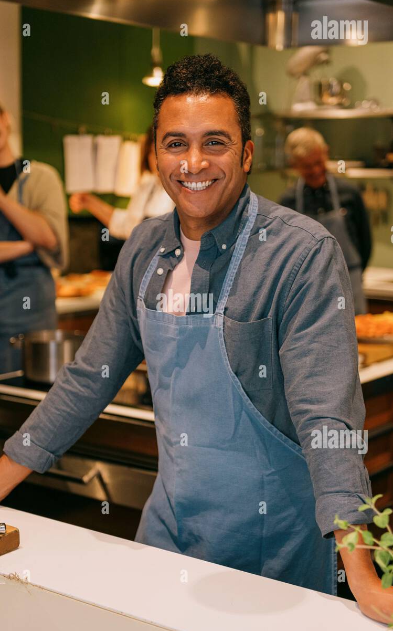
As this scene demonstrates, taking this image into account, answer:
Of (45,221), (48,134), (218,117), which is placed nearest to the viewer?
(218,117)

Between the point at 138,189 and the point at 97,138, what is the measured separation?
40.3 inches

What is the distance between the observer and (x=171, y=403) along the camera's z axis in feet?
5.30

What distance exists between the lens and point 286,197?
15.5 feet

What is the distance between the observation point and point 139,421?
2332mm

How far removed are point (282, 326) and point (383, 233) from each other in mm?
4718

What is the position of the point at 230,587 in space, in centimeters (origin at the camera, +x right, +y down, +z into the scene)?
(5, 41, 130)

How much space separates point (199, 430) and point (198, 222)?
1.26 ft

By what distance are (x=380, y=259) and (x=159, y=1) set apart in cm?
433

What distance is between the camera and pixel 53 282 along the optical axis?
12.4ft

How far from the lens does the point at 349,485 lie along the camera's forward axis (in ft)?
4.22

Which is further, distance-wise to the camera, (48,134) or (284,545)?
(48,134)

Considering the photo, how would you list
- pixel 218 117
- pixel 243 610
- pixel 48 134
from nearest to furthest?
pixel 243 610
pixel 218 117
pixel 48 134

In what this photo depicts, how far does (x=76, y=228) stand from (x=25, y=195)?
1.93 metres

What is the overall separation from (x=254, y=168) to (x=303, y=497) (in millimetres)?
4700

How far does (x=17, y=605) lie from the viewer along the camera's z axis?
128 cm

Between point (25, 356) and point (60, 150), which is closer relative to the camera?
point (25, 356)

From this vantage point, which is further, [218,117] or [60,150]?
[60,150]

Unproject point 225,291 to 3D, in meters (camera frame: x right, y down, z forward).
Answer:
(0.05, -0.04, 1.57)

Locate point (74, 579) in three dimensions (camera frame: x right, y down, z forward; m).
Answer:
(-0.19, 0.41, 1.32)

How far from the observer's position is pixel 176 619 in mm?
1190

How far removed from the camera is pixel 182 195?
1.52 m

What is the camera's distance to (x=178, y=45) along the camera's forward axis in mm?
6416
